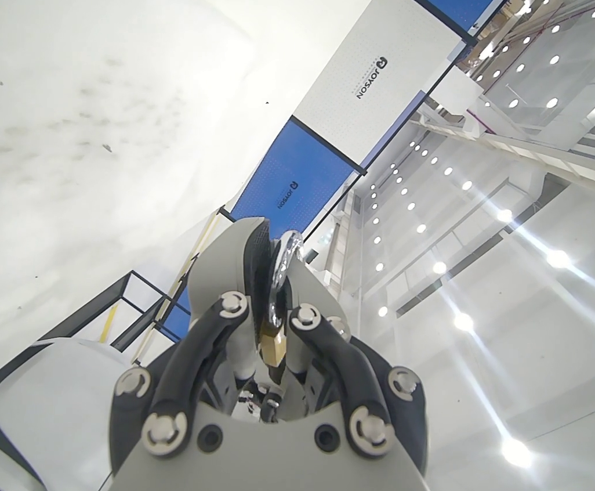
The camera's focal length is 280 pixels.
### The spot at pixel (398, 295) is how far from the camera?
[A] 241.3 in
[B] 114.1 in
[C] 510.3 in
A

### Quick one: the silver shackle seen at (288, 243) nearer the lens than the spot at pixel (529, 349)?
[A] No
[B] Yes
B

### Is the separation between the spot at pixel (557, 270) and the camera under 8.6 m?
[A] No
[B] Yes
B

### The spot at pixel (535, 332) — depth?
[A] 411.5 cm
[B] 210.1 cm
A

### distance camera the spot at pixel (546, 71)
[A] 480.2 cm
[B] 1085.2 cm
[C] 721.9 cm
A

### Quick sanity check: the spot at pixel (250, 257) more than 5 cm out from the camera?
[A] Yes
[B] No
A

